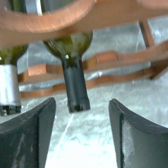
**What is the distance between the camera and the wine rack near (24, 17)? Reply in plain English.**
From where the picture was taken, the wine rack near (24, 17) is about 4.7 in away.

**What is the distance between the camera and the spot at pixel (160, 154)? Reply in plain English.**
From where the picture was taken, the spot at pixel (160, 154) is about 1.8 in away.

**What is the distance between the camera and the spot at pixel (145, 82)? Reply in plain English.**
From where the picture was taken, the spot at pixel (145, 82) is about 13.4 in away.

